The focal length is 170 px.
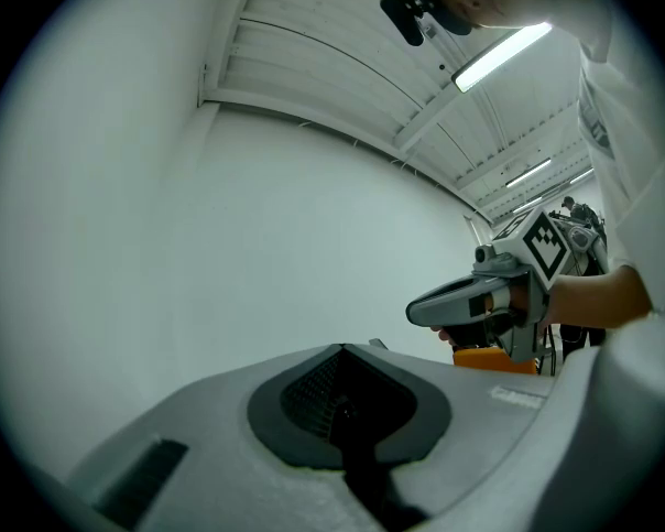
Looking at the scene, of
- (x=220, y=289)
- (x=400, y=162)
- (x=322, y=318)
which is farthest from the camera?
(x=400, y=162)

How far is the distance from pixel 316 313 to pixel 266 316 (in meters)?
0.226

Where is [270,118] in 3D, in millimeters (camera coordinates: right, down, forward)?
(-537, -1253, 1088)

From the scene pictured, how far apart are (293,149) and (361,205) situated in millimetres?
670

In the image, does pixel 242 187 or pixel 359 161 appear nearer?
pixel 242 187

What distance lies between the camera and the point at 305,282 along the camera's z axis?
30.82 inches

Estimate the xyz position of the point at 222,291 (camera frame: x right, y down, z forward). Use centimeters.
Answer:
(-43.6, 10.0, 59.0)

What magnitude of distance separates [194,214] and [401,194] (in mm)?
1739

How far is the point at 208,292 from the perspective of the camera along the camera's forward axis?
0.559 metres

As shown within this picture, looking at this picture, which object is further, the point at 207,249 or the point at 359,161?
the point at 359,161

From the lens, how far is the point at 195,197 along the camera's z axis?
633 mm

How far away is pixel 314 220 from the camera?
0.936 meters

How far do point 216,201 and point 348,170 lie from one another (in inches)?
41.26

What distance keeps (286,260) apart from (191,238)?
0.436m

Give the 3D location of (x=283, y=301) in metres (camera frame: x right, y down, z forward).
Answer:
(-0.215, 0.155, 0.705)

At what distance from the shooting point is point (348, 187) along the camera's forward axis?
119.8 centimetres

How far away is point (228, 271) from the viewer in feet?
2.054

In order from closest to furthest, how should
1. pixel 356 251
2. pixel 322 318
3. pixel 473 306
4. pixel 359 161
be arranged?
pixel 473 306 → pixel 322 318 → pixel 356 251 → pixel 359 161

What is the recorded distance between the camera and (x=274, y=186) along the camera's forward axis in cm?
88.5

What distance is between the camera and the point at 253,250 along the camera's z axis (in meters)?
0.712

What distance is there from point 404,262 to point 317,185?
0.841 meters

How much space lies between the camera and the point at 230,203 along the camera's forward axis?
72.3 centimetres

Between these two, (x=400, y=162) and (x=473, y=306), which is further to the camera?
(x=400, y=162)
